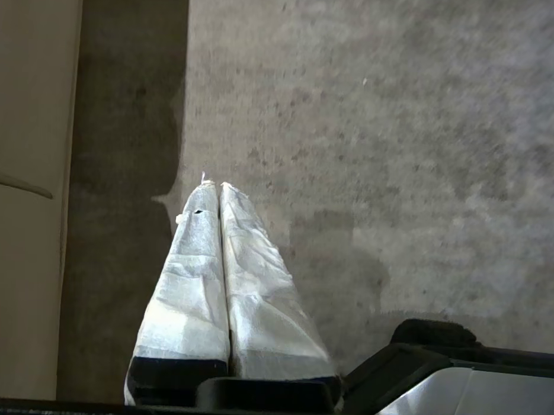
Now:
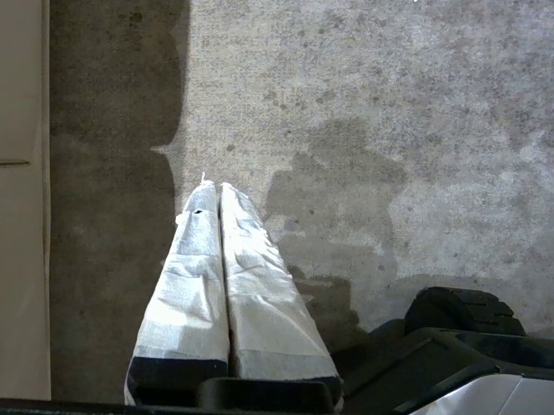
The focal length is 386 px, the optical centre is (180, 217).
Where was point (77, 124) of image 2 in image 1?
[88, 176]
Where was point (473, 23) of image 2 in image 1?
[412, 100]
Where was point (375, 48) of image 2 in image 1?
[337, 117]
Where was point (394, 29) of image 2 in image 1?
[350, 103]
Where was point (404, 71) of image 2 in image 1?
[362, 135]
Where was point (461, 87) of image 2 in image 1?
[410, 148]
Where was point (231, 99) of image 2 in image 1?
[220, 156]
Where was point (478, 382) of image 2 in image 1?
[436, 375]
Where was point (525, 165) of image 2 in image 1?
[471, 212]
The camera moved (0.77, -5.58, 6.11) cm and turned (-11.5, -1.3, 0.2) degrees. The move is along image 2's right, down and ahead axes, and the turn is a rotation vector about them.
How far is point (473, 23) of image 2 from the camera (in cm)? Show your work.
Same point in image 1: (412, 100)
Lens distortion: small
With the camera's turn undone = (412, 100) rotated by (11.5, 1.3, -0.2) degrees = (445, 5)
Shift in x = 445 − 473 = -28 px
Pixels from centre = 445 − 180 = 265 px
Depth = (focal length × move right − pixels from centre × move ahead) ÷ shift = (386 × 0.77 − 265 × 6.11) ÷ (-28) = (297.22 − 1619.15) ÷ (-28) = -1321.93 ÷ (-28) = 47.2 cm
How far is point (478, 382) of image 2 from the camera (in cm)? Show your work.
Same point in image 1: (436, 375)
Lens distortion: small
With the camera's turn undone = (436, 375) rotated by (11.5, 1.3, -0.2) degrees = (434, 291)
Shift in y = 291 − 382 = -91 px
Pixels from centre = 291 − 217 = 74 px
Depth = (focal length × move down − pixels from centre × move ahead) ÷ shift = (386 × (-5.58) − 74 × 6.11) ÷ (-91) = (-2153.88 − 452.14) ÷ (-91) = -2606.02 ÷ (-91) = 28.6 cm
